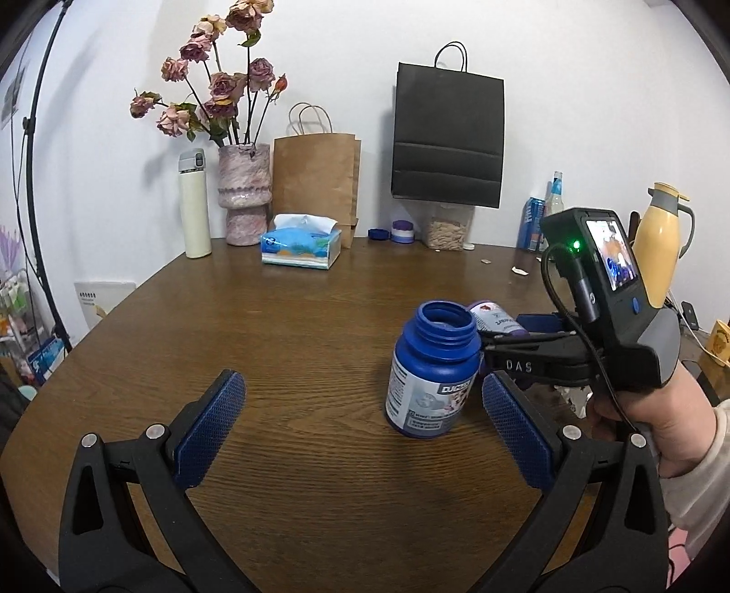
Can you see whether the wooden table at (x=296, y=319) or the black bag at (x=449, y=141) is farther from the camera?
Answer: The black bag
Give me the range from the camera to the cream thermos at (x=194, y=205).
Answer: 493 millimetres
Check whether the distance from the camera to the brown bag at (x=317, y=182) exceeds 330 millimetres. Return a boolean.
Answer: True
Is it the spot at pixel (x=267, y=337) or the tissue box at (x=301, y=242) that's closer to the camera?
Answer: The spot at pixel (x=267, y=337)
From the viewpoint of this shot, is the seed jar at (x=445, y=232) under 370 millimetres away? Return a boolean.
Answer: False
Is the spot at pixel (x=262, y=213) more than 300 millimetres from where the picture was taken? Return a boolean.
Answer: True
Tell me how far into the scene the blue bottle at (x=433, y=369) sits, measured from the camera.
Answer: 168 millimetres
